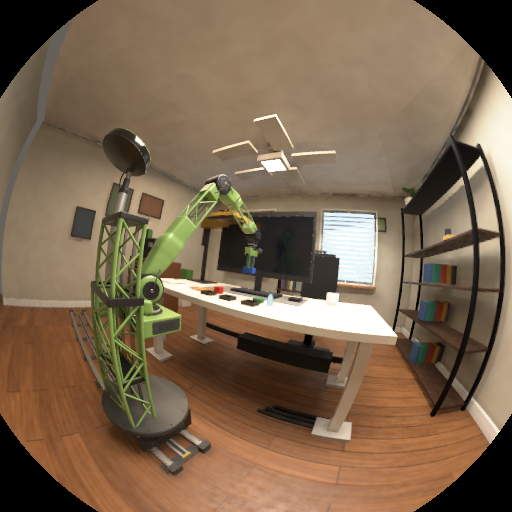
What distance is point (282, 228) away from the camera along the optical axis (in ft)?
5.114

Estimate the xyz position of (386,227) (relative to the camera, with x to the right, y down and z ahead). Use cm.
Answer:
(257.8, -56.3, 290.6)

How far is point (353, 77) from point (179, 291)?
7.762ft

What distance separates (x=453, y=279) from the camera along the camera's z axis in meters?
1.181

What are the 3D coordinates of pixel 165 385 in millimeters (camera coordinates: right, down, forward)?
(-538, 770, 789)

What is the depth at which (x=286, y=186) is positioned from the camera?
3.589m

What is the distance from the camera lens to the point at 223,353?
1833 millimetres

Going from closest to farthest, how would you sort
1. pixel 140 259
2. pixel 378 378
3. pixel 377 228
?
1. pixel 140 259
2. pixel 378 378
3. pixel 377 228

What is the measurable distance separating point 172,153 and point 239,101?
1.656 m

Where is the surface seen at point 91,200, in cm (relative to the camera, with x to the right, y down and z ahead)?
(-267.5, -90.2, 198.4)

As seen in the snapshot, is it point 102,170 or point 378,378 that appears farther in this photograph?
point 102,170

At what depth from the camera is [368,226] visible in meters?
3.067

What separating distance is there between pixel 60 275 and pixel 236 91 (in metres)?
3.429

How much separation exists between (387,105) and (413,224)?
262.5cm

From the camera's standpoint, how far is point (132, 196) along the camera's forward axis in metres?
2.692

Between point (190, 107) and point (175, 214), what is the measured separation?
8.301 feet

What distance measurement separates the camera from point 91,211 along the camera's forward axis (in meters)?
2.006

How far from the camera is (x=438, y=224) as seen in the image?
1.642 meters

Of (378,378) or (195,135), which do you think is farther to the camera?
(195,135)

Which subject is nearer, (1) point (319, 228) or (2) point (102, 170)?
(2) point (102, 170)

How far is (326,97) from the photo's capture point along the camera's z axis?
1221 millimetres

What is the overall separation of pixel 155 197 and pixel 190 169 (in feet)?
2.951

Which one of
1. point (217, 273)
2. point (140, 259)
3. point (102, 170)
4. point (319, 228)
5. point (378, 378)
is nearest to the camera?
point (140, 259)
